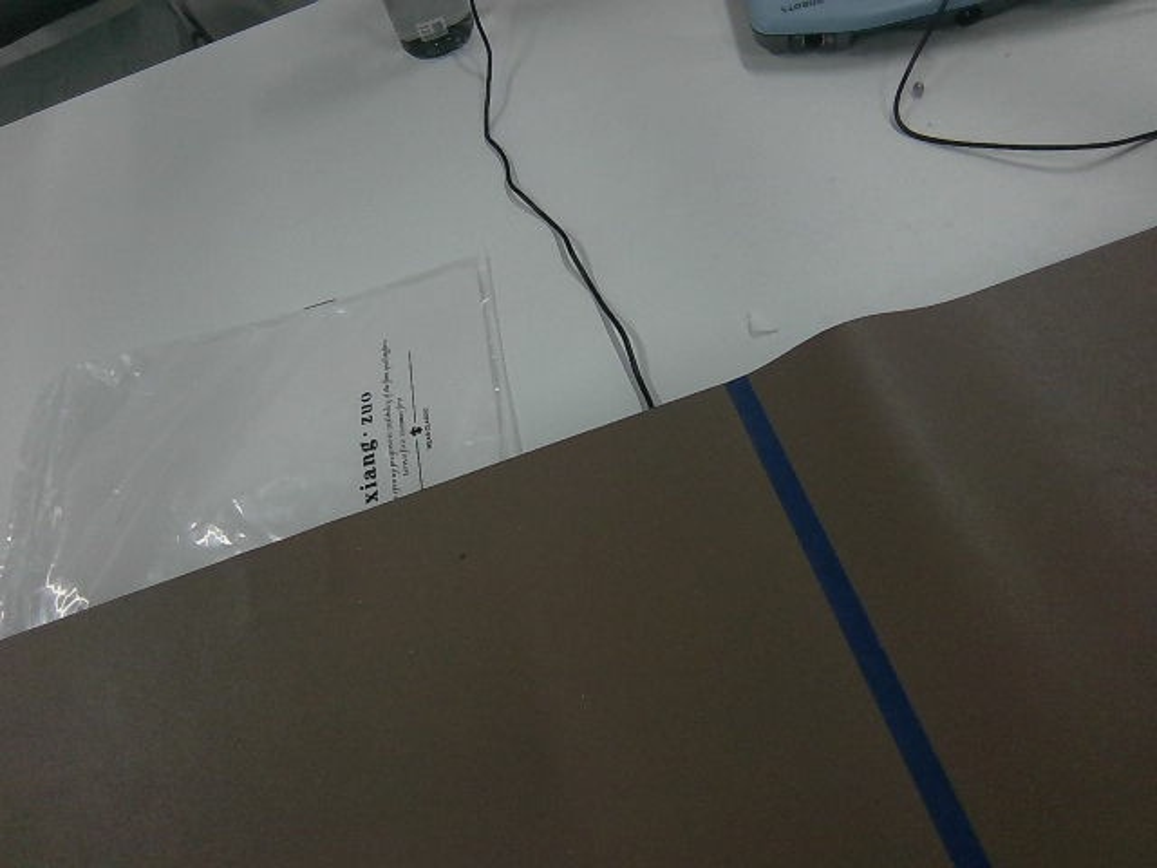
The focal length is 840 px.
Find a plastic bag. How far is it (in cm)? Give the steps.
Location: (178, 456)
Edge pixels: (12, 511), (497, 338)
Apparent size = sqrt((497 - 12)**2 + (511 - 338)**2) = 515 px
Actual size ~ 34.9 cm
Depth = focal length * actual size / apparent size = 840 * 34.9 / 515 = 56.9 cm
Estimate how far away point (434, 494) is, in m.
0.369
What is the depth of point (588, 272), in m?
0.565
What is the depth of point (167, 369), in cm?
60.5
